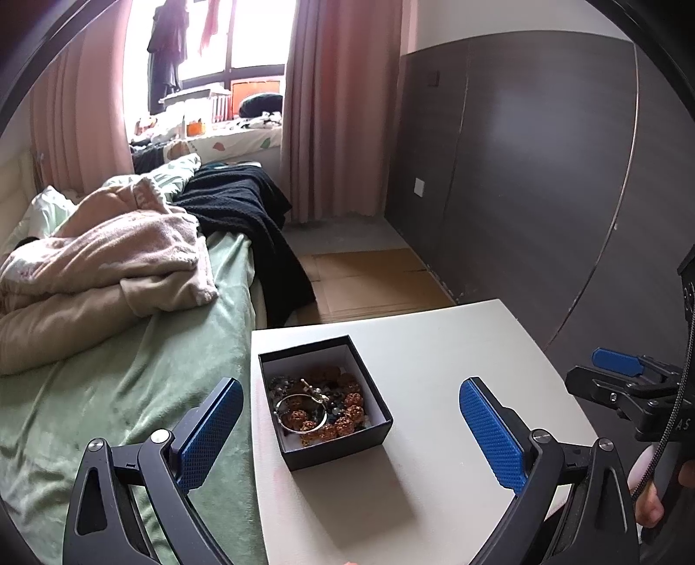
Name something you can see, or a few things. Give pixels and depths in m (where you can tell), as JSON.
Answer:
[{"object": "beige blanket", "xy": [100, 261]}, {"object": "black box", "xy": [339, 443], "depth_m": 0.210}, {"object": "green bed", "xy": [109, 383]}, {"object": "white worktop", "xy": [435, 348], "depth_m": 0.363}]

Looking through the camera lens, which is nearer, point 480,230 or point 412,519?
point 412,519

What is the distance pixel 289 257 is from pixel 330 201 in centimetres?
87.3

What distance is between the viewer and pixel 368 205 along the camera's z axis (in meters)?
1.64

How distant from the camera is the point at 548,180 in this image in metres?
0.56

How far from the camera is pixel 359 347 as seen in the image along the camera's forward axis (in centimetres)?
35.9

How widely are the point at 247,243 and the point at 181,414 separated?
44.7 cm

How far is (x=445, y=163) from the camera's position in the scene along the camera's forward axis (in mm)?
1028

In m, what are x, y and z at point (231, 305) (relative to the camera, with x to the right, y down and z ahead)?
(-0.196, 0.006, 0.415)

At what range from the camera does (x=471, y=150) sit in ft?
2.79

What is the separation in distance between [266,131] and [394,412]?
160.3cm

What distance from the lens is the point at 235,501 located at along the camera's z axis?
18.9 cm

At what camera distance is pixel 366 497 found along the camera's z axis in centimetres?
20.6

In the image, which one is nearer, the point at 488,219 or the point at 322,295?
the point at 488,219

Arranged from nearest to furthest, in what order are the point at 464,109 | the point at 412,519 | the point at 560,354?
1. the point at 412,519
2. the point at 560,354
3. the point at 464,109

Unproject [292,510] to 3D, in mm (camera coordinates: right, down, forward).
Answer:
(-54, 195, 189)

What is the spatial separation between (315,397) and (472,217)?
37.76 inches

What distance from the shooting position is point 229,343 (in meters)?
0.35
